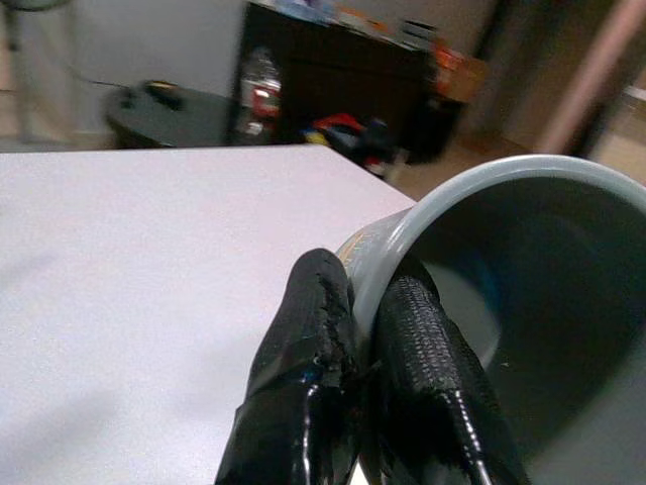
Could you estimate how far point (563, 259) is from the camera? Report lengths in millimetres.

115 mm

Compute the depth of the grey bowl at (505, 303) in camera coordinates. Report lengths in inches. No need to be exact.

5 in

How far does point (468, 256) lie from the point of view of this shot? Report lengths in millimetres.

138 mm

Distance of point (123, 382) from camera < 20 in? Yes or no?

yes

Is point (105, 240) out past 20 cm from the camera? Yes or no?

yes

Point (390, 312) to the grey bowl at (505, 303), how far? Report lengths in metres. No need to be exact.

0.08 m

